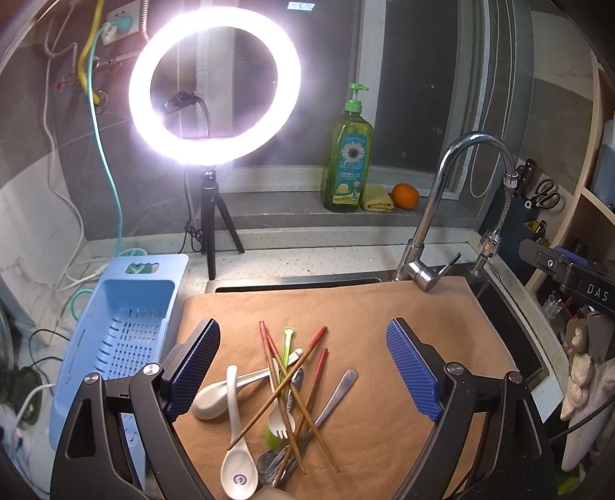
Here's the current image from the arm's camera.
Q1. Estimate the distance from the camera to the point at x=239, y=167. Use mm.
A1. 552 millimetres

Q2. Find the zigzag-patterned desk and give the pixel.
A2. No zigzag-patterned desk visible

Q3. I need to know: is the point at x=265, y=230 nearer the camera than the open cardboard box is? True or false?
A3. Open cardboard box not visible

Q4. What's the distance to the point at x=206, y=304 from the camera position (mm)?
A4. 357 millimetres

Q5. At which pixel can you see the basket, and how far away, in mm?
A5. x=115, y=327, 321 millimetres

